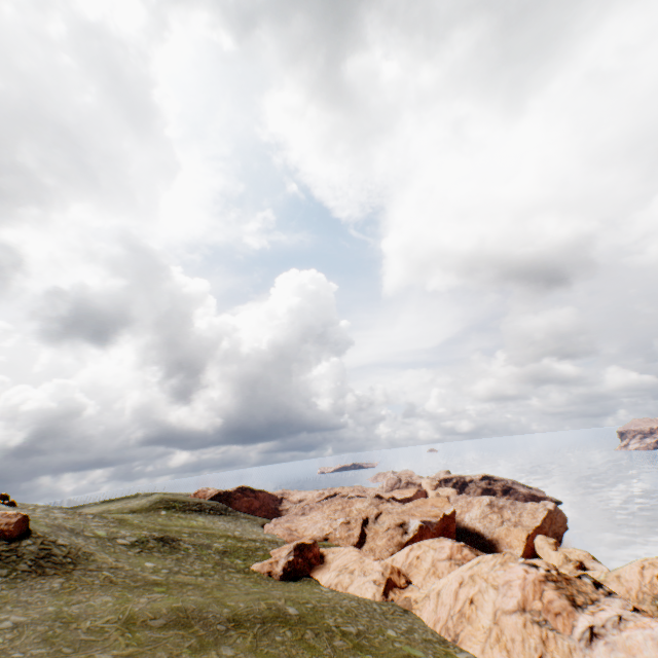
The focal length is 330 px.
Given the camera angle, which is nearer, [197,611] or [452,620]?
[197,611]

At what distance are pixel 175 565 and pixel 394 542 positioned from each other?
34.4 m

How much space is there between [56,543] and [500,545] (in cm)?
7171

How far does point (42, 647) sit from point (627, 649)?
30.2m

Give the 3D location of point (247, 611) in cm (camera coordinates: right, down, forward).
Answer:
(-549, 1897, 2211)

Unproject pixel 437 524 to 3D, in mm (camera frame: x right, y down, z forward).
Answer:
(19091, 34472, 57906)

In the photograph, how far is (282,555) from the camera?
129ft

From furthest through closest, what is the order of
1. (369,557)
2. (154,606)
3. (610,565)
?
(610,565) > (369,557) > (154,606)

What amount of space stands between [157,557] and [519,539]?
210 feet

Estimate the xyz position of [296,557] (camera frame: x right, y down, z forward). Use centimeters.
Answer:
(-389, 2749, 3953)

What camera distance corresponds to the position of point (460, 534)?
71.6 m

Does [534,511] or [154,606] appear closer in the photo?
[154,606]

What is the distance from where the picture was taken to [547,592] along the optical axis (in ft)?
73.5

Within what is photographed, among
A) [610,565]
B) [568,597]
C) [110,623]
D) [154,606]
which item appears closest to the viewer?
[110,623]

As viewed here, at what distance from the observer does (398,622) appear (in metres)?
25.3

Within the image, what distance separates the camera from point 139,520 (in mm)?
49125

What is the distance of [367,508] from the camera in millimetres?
67312

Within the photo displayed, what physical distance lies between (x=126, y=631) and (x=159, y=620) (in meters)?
2.07

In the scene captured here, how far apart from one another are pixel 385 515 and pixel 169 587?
157ft

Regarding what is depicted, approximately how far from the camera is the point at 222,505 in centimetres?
7088

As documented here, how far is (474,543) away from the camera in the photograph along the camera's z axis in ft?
223

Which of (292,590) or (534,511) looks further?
(534,511)

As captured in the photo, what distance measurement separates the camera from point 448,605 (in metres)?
25.8
